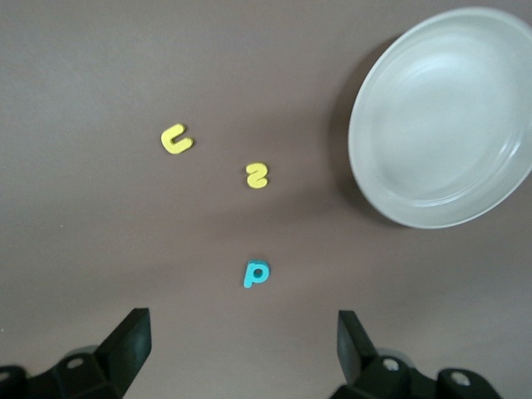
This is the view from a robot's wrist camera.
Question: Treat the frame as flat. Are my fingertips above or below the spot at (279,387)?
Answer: above

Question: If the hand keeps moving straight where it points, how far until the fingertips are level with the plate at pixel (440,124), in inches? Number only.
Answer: 6.4

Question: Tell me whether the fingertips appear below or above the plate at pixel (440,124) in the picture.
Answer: below

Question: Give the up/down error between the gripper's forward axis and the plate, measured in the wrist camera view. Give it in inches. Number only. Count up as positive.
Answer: 4.6

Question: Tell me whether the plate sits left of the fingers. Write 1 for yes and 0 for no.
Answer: 0

